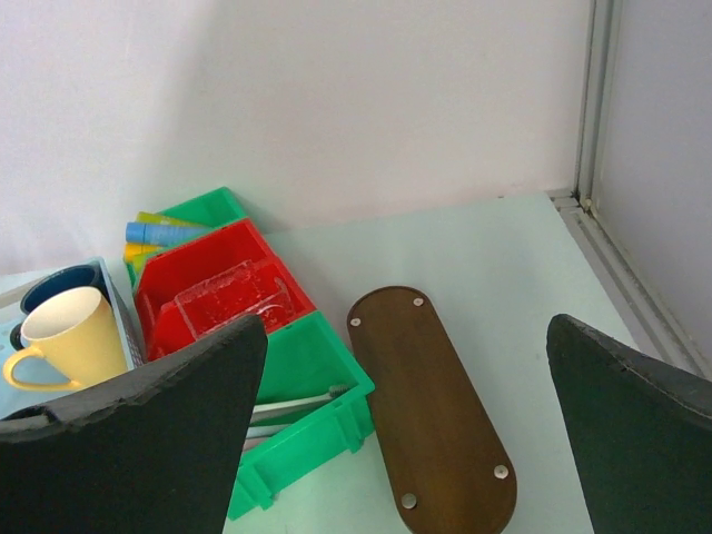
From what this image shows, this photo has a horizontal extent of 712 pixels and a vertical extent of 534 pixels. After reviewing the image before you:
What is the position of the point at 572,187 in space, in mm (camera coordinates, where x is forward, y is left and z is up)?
(762, -359, 132)

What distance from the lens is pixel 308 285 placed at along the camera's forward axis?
0.664 m

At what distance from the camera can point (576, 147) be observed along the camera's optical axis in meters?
0.719

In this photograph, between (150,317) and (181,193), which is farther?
(181,193)

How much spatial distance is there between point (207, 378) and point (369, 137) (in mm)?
646

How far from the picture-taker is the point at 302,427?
0.402 metres

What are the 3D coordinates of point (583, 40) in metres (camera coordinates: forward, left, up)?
(0.624, -0.311, 0.311)

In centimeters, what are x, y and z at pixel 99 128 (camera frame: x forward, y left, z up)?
(71.8, 36.2, 19.7)

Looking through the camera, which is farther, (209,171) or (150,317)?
(209,171)

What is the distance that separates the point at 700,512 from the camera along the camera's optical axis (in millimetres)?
66

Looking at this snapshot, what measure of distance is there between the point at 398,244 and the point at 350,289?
0.109 metres

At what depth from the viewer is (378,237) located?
2.358 ft

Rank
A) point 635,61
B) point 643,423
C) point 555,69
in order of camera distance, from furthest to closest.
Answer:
1. point 555,69
2. point 635,61
3. point 643,423

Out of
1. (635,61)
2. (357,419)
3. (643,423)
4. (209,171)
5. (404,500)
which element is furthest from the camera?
(209,171)

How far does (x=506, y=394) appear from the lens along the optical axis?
0.465 m

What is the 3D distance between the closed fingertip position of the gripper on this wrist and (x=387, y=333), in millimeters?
396

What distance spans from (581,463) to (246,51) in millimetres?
660

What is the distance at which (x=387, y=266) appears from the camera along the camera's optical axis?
0.661 meters

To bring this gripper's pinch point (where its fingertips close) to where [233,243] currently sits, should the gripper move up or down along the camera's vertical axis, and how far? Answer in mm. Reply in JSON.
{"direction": "up", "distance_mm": 50}

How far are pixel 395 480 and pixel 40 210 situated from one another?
713 millimetres

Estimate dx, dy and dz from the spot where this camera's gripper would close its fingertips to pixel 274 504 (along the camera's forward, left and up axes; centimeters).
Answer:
(28.2, 8.7, -19.3)

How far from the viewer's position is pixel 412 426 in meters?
0.443

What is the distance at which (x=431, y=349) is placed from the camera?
0.508m

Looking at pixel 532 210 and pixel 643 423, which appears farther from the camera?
pixel 532 210

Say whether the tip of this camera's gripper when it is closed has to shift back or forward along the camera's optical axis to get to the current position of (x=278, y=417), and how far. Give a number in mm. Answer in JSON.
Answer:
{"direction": "forward", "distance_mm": 321}

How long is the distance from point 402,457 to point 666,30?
0.508m

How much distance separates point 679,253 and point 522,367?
0.229 metres
